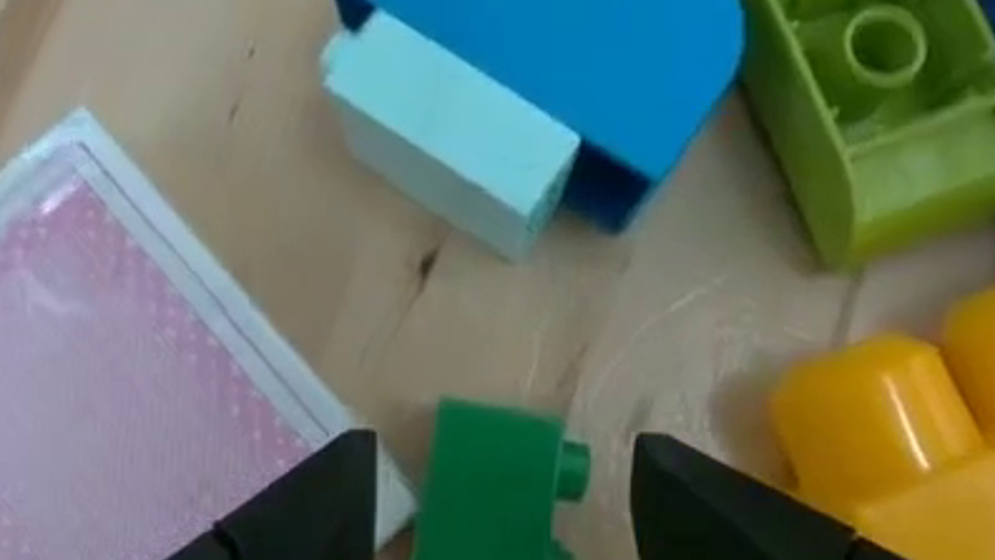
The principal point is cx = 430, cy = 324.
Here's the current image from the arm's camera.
Prompt: Give the pink card pack's location relative to the fingertip point as (x, y, z) in cm; axes follow the camera with x forward, y left, z up.
Response: (2.4, 6.6, 0.7)

